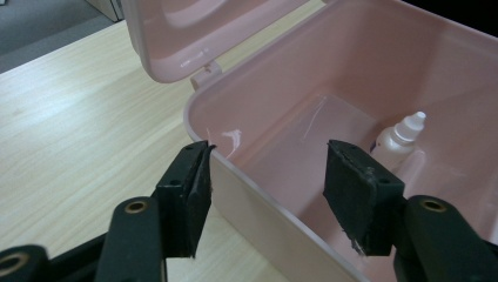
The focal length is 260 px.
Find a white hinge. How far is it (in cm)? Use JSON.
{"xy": [212, 71], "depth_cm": 15.7}
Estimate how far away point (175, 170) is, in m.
0.079
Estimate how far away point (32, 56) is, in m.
1.261
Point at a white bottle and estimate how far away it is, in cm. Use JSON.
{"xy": [392, 147], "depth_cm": 22.3}
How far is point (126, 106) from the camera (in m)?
0.311
